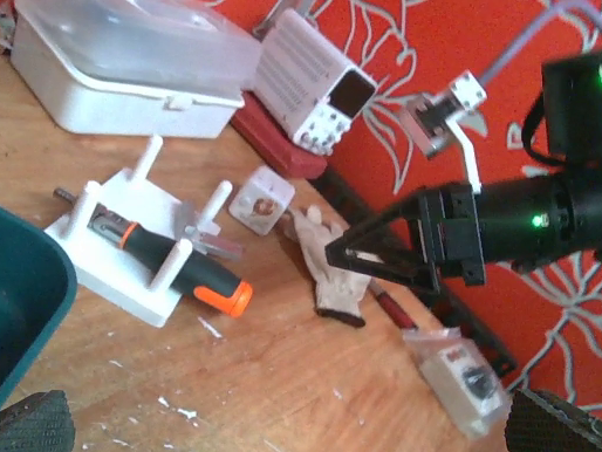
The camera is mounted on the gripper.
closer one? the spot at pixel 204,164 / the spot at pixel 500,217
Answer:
The spot at pixel 500,217, I think.
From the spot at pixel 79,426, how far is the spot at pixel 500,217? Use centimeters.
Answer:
My estimate is 29.9 centimeters.
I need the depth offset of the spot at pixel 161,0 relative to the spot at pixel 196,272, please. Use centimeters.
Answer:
Around 17.4 centimeters deeper.
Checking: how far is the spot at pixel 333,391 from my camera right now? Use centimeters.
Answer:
Roughly 43.5 centimeters.
